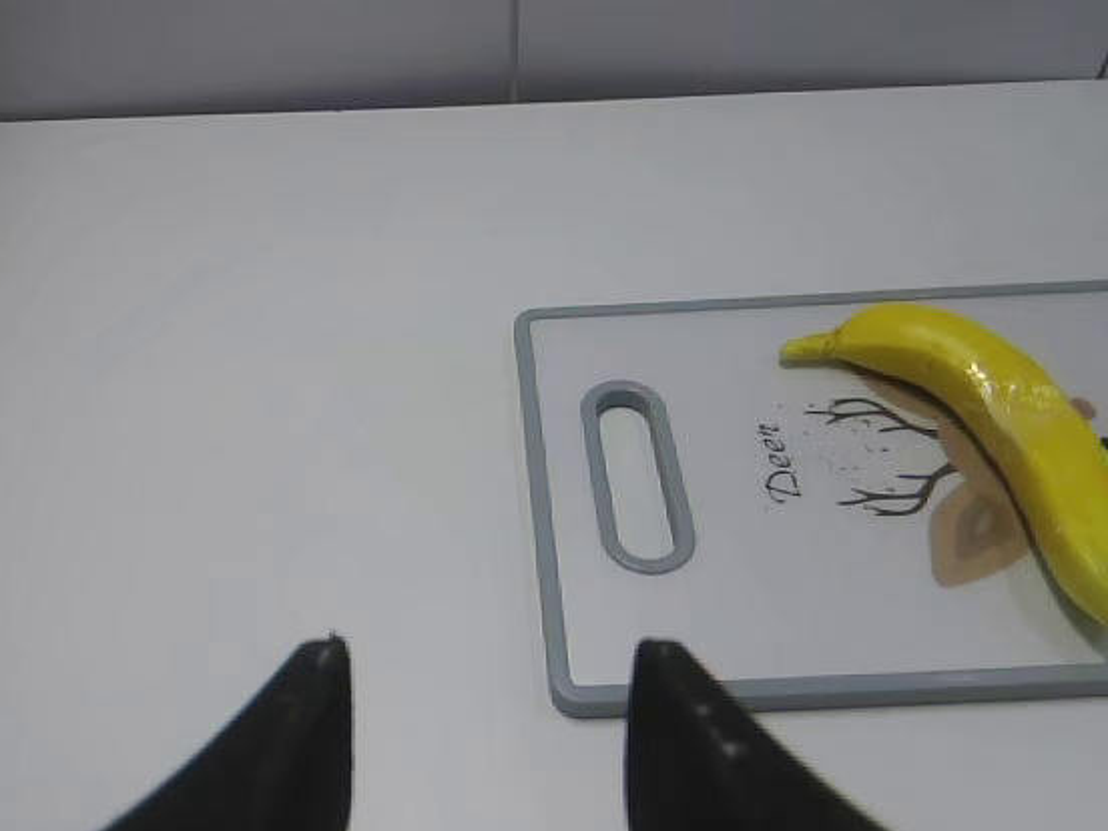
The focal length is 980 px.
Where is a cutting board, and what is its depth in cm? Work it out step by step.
Pixel: (819, 532)
Opposite edges: (532, 513), (1005, 493)
Apparent size = √((1005 − 532)² + (513 − 493)²) = 473 px
Real size ≈ 20.2 cm
Distance = focal length × real size / apparent size = 980 × 20.2 / 473 = 41.9 cm
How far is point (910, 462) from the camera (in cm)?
43.7
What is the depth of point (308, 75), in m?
0.667
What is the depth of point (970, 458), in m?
0.437
